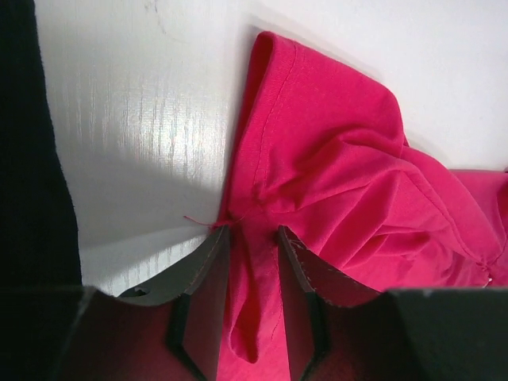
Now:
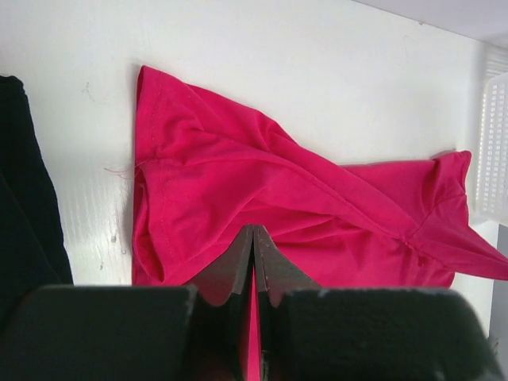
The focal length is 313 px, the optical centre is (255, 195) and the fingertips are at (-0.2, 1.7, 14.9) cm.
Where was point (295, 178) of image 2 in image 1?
[411, 190]
